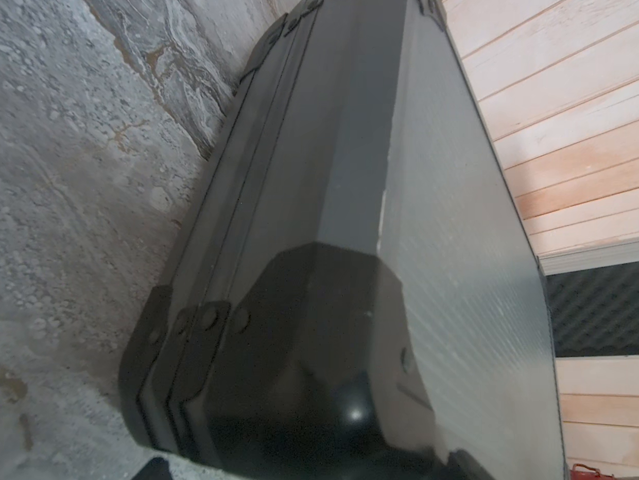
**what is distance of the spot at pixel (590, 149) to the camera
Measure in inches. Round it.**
It's roughly 22 inches from the lens.

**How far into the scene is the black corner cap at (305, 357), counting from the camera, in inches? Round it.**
Depth: 3 inches.

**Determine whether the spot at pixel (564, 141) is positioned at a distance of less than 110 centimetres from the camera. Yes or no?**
yes

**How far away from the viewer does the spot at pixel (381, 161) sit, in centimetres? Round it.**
That's 10 centimetres.

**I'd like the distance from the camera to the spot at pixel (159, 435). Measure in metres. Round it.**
0.09 metres or so.

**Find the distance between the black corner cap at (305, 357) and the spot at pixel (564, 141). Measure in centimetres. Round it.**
64 centimetres

